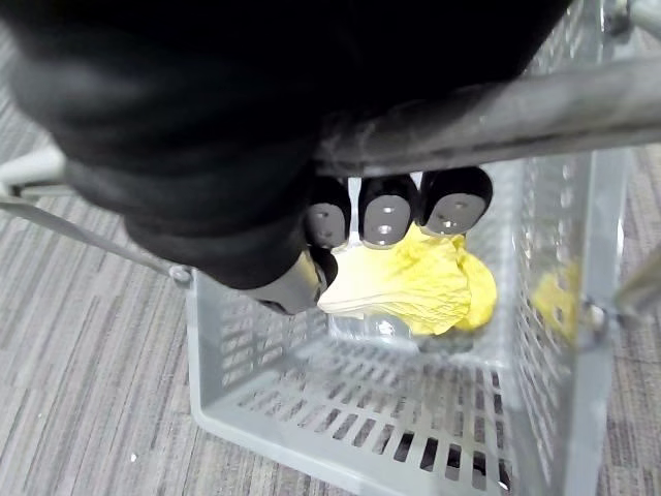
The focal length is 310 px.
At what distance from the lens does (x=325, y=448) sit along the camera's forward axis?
9.08 inches

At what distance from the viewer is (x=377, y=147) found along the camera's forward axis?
0.06 meters

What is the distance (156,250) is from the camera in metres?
0.07

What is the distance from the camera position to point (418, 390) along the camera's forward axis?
10.97 inches

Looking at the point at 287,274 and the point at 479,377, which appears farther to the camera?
the point at 479,377

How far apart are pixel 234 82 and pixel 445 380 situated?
0.31 m

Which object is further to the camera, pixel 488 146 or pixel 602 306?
pixel 602 306

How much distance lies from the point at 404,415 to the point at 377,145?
251 millimetres

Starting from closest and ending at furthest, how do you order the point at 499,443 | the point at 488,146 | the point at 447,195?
the point at 488,146, the point at 447,195, the point at 499,443

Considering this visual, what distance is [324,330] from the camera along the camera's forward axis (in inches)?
15.46

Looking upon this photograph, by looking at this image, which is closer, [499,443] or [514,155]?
[514,155]

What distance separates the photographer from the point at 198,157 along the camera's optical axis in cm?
5.1

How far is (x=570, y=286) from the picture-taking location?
107mm

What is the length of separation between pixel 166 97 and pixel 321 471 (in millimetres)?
246

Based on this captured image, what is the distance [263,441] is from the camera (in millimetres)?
237

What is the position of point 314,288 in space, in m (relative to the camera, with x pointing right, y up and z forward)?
(-0.003, -0.011, 0.112)

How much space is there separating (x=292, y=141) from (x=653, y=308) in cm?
9.1

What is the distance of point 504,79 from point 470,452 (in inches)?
9.73

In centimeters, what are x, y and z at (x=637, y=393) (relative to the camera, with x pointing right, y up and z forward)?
(41.8, -17.8, 40.3)

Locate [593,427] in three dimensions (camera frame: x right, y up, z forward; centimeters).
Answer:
(11.1, -6.9, 12.5)

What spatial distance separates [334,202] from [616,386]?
0.54 metres

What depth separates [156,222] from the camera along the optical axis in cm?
6.4

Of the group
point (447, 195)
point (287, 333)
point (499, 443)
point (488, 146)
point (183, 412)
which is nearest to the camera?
point (488, 146)
